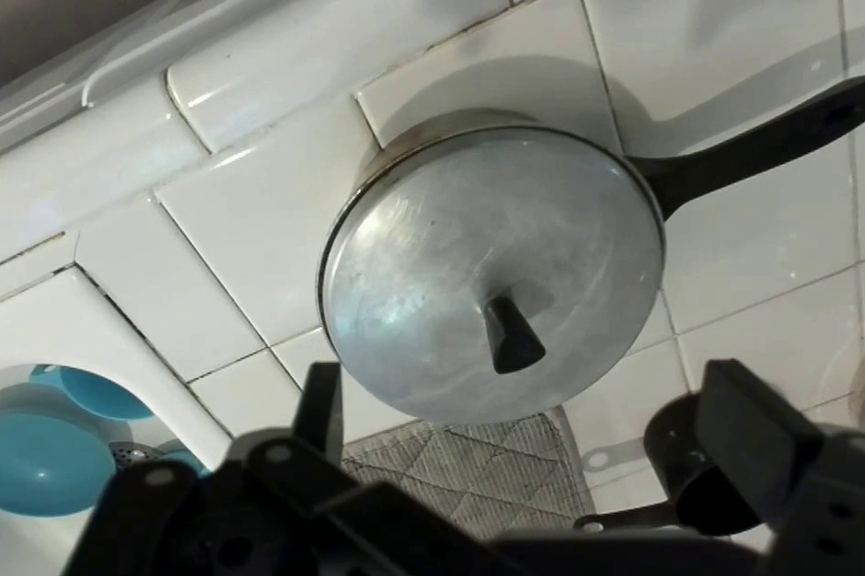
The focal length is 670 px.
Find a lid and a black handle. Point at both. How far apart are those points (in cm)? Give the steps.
Lid: pixel (489, 276), depth ≈ 28.9 cm
Black handle: pixel (518, 349), depth ≈ 26.9 cm
Offset in the image plane ≈ 3.1 cm
Depth offset = 28.9 - 26.9 = 2.0 cm
Distance = √(offset in the image plane² + depth offset²) = √(3.1² + 2.0²) = 3.7 cm
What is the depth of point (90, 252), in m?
0.345
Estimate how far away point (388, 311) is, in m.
0.297
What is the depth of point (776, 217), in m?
0.370
